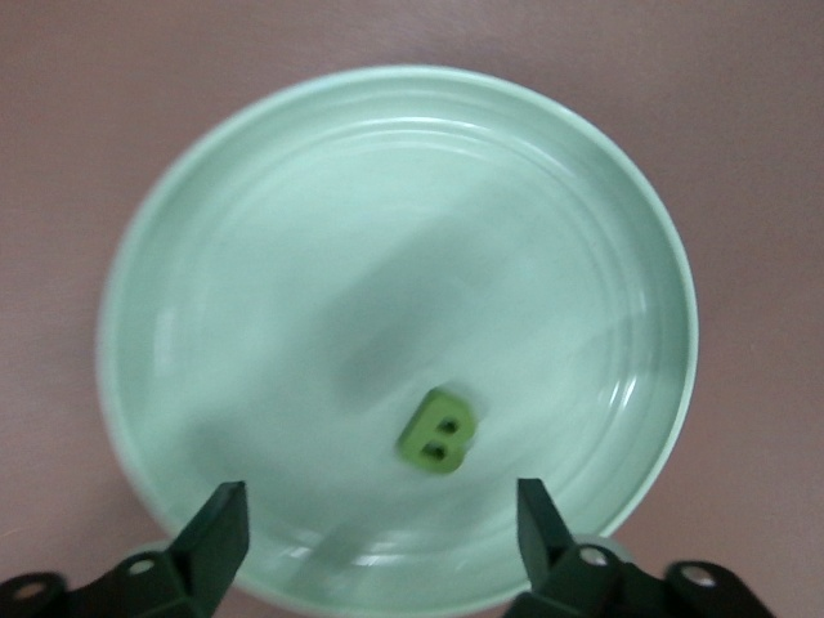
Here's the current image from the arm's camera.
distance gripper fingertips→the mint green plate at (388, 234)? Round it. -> It measures 3in.
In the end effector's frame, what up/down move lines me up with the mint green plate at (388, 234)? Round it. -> You'd move 3in up.
